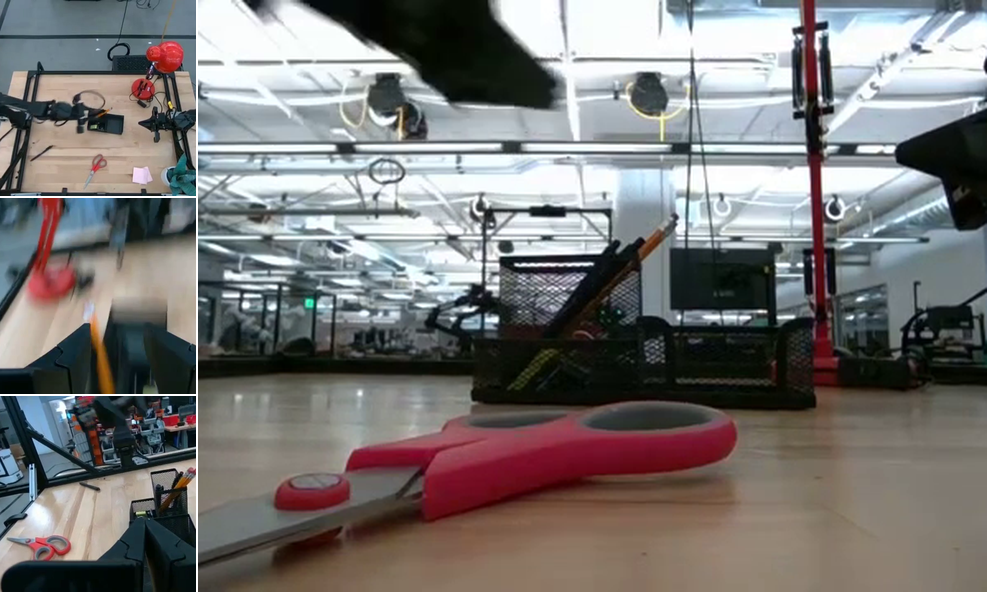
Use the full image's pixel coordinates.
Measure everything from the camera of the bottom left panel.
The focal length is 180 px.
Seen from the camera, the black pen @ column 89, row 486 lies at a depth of 0.64 meters.
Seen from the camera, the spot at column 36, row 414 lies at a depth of 4.46 meters.
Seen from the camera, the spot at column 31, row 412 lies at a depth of 4.44 meters.
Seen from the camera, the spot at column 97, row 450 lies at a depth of 2.26 meters.
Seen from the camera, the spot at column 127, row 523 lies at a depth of 0.39 meters.
